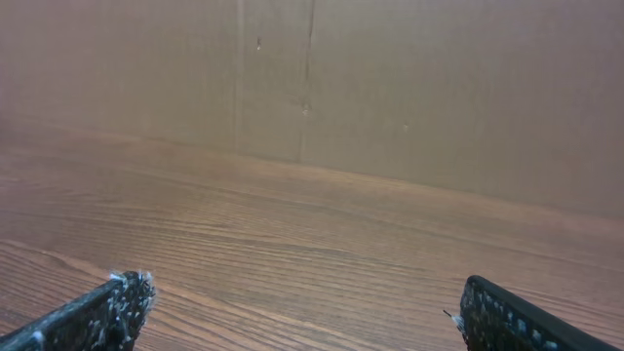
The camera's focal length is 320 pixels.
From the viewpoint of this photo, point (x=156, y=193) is 50.3 centimeters away.
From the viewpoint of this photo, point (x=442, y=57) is 52.7 centimeters away.
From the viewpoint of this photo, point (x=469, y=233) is 46.8 centimeters away.
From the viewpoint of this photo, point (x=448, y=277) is 37.8 centimeters away.
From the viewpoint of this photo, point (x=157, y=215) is 44.7 centimeters away.
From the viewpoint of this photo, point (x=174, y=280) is 34.1 centimeters away.
